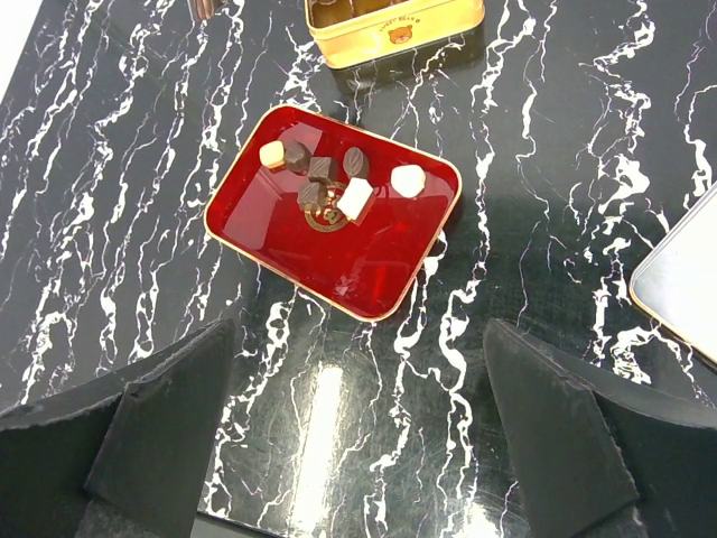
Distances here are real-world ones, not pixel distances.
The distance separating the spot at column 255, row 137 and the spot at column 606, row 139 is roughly 13.8 in.
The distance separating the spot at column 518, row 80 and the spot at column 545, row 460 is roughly 16.6 in.
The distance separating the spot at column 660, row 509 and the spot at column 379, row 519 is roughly 13.5 in.
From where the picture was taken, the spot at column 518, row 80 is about 17.0 in away.
